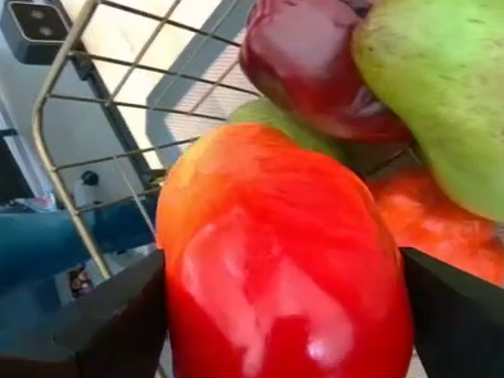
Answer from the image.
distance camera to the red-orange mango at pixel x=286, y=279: 7.2 cm
